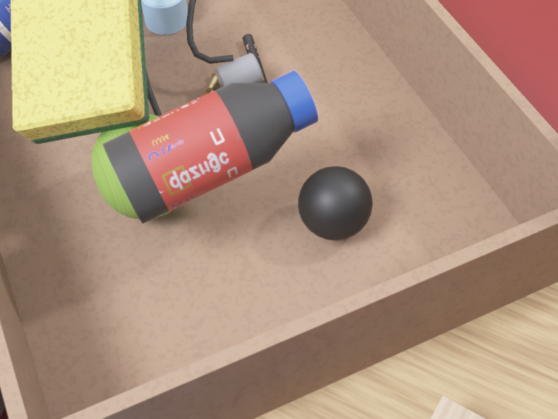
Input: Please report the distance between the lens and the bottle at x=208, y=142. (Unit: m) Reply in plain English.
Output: The bottle at x=208, y=142 sits about 0.382 m away.
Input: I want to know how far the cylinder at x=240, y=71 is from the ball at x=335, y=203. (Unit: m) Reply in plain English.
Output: About 0.130 m.
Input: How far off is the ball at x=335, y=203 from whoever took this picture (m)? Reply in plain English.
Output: Roughly 0.426 m.
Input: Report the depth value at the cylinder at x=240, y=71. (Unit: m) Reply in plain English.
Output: Roughly 0.506 m.
